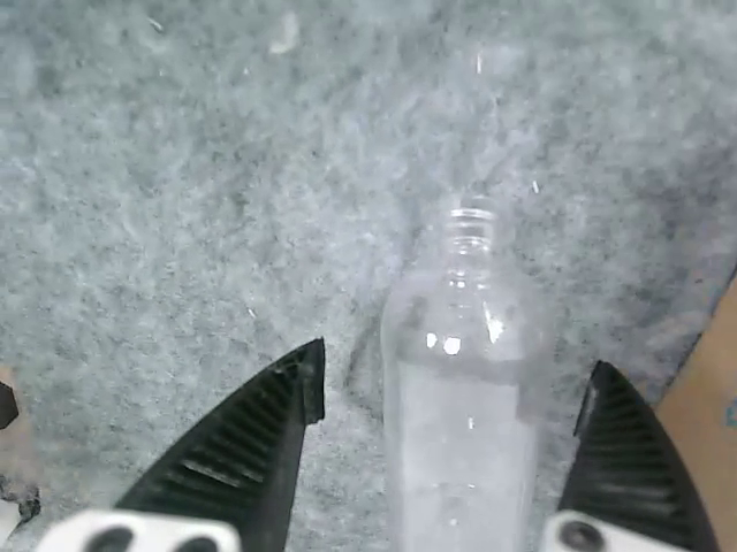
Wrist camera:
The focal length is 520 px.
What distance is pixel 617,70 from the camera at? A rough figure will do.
About 117 millimetres

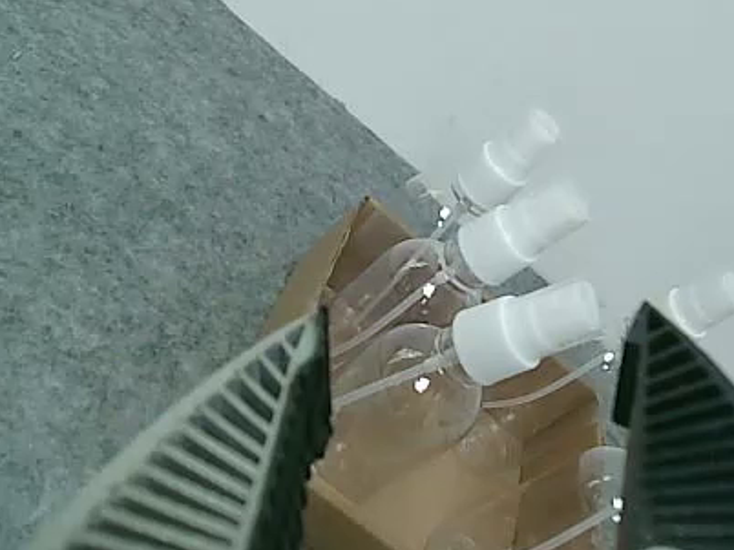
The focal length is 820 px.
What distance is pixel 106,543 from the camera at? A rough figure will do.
About 87 millimetres

